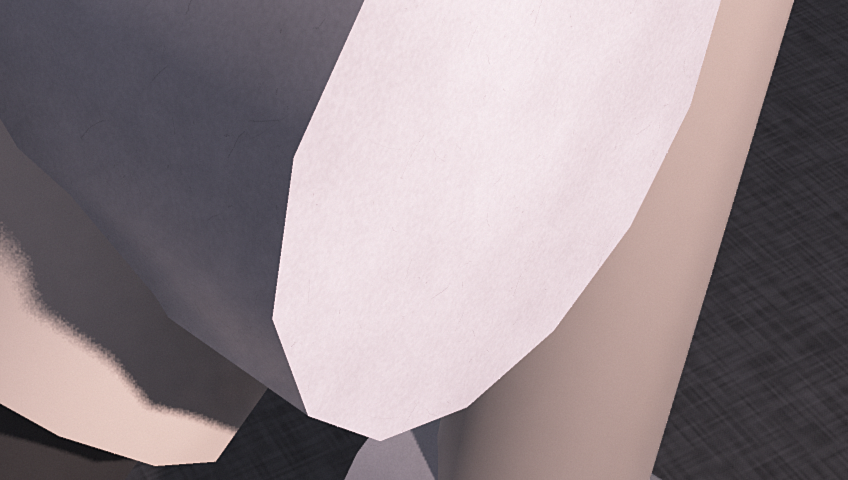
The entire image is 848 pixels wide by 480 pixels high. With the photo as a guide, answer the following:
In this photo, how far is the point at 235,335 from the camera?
207mm

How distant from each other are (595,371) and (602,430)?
1.09 inches

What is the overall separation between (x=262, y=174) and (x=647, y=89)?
0.09m

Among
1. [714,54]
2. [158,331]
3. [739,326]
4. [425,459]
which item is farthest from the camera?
[739,326]

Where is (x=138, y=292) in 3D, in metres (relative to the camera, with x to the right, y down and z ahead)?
(-0.042, 0.008, 0.221)

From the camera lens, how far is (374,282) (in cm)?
20.7

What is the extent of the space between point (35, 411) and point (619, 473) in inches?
13.23

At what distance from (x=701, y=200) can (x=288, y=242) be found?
29.8 cm

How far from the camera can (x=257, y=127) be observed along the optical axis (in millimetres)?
182

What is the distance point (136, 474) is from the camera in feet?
2.58

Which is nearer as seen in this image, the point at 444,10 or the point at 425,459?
the point at 444,10

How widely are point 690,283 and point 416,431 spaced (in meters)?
0.14

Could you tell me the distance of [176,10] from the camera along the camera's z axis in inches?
7.47

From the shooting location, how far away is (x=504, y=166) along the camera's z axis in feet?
0.73

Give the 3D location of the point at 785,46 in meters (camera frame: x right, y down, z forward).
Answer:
(0.262, -0.140, 1.079)

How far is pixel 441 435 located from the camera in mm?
566

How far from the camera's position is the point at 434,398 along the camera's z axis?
0.24 metres

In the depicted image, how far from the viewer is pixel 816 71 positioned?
105.6cm

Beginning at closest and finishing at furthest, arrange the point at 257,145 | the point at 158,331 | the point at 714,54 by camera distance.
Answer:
the point at 257,145, the point at 158,331, the point at 714,54

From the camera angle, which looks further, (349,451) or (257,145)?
(349,451)

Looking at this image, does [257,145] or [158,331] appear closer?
[257,145]

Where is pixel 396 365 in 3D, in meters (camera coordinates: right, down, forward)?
(-0.004, 0.019, 0.224)
